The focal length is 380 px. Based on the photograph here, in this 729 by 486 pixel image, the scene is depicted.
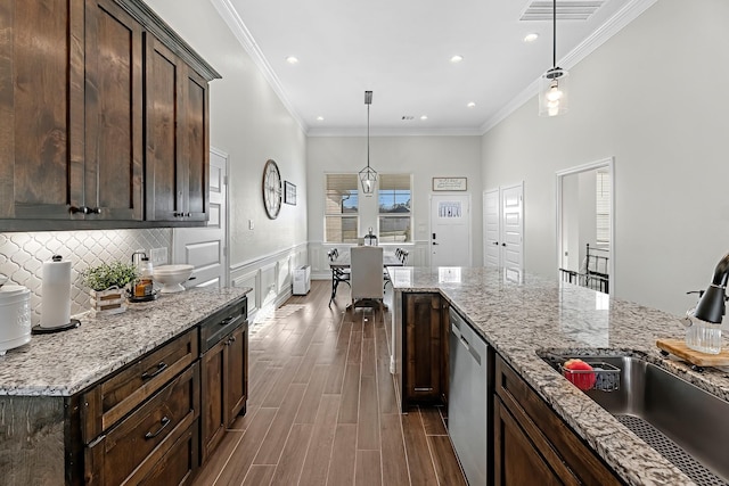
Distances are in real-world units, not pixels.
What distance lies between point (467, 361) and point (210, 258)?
8.26 feet

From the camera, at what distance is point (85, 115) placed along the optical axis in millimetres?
1528

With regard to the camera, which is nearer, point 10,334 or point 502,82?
point 10,334

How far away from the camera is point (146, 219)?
6.51 ft

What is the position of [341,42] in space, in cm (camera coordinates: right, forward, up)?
(-28, 448, 236)

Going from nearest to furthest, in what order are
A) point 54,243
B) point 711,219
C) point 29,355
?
1. point 29,355
2. point 54,243
3. point 711,219

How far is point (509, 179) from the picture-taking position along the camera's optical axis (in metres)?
7.08

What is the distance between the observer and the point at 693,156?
310 cm

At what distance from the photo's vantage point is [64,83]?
1.42 meters

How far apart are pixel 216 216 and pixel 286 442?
85.3 inches

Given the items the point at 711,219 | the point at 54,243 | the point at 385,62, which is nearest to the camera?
the point at 54,243

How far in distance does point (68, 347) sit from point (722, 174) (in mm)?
4140

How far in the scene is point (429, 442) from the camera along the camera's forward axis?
2355 mm

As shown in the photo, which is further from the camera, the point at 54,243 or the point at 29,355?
the point at 54,243

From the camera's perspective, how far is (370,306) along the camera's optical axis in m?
5.95

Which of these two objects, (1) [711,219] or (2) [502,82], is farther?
(2) [502,82]

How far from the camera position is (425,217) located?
28.6 ft

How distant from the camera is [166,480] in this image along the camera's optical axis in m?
1.61

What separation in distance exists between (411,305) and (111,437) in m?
1.80

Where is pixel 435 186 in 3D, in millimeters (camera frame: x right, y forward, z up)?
(1631, 8703, 1305)

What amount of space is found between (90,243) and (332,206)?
691 cm

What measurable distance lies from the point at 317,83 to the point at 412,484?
5428mm

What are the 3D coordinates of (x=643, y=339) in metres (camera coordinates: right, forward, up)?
(1.07, 1.45, -0.37)
